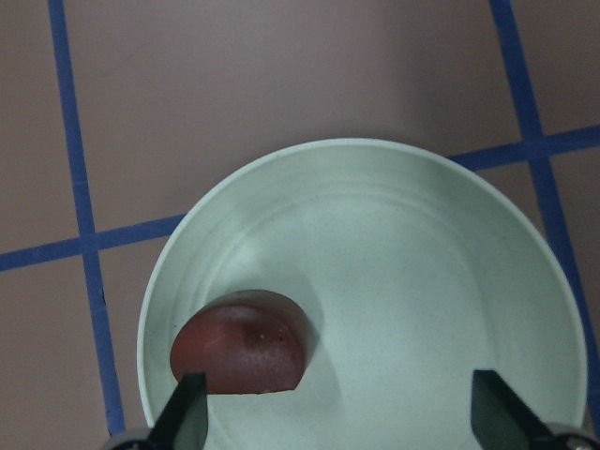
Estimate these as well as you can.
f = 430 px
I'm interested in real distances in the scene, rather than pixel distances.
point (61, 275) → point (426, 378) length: 20.0 cm
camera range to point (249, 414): 21.7 cm
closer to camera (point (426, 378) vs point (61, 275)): point (426, 378)
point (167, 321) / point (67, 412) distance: 8.5 cm
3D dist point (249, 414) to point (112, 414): 7.7 cm
